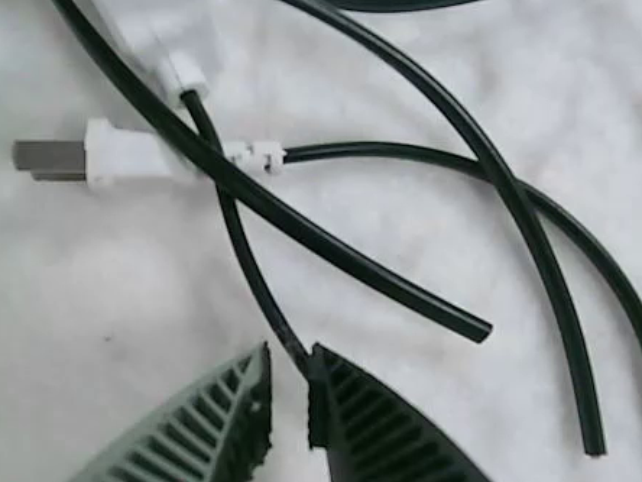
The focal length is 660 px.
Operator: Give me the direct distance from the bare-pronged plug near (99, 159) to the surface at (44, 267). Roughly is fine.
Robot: approximately 34 mm
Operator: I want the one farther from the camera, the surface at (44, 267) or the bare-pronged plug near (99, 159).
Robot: the surface at (44, 267)
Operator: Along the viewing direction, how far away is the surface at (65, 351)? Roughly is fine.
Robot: approximately 129 mm
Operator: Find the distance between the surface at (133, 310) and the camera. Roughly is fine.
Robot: approximately 129 mm
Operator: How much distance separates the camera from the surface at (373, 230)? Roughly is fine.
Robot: approximately 132 mm
